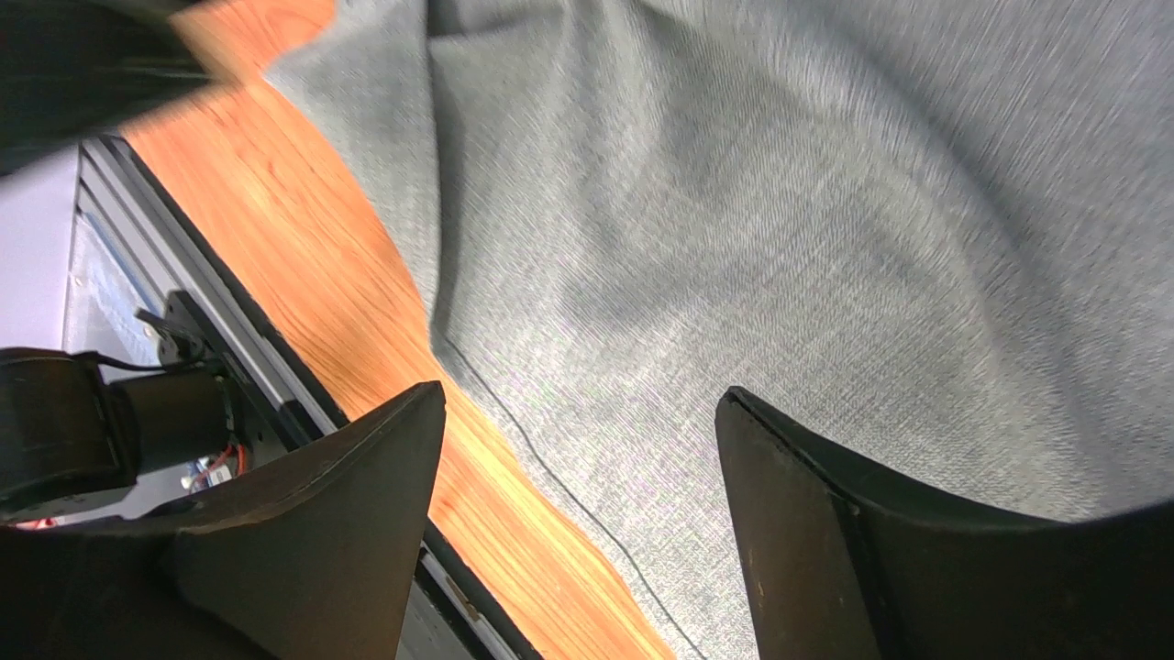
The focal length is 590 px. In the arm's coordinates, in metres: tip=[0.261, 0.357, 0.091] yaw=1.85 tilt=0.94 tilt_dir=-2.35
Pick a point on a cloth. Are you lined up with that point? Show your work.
Cloth: pixel (809, 200)
Going straight down, the gripper lands at: (700, 357)
Error right in the picture ~ 0.037 m
Error up in the picture ~ 0.053 m
Picture right, in the arm's axes = (cos(yaw), sin(yaw)) = (cos(1.85), sin(1.85)) = (-0.276, 0.961)
Picture up, in the arm's axes = (-sin(yaw), cos(yaw)) = (-0.961, -0.276)
Move = error right * picture right + error up * picture up = 0.037 * (-0.276, 0.961) + 0.053 * (-0.961, -0.276) = (-0.061, 0.021) m
Goal = tip + move = (0.261, 0.357) + (-0.061, 0.021) = (0.200, 0.378) m
Distance to move = sqrt((-0.061)**2 + 0.021**2) = 0.065 m
Lined up (within 0.02 m)? 0.065 >= 0.02, so no
